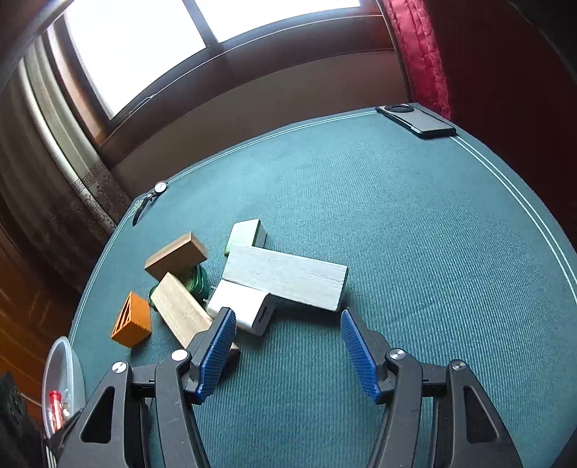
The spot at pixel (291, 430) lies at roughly eleven centimetres from the camera.
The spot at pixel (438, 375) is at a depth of six centimetres.
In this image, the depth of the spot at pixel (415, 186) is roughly twenty centimetres.
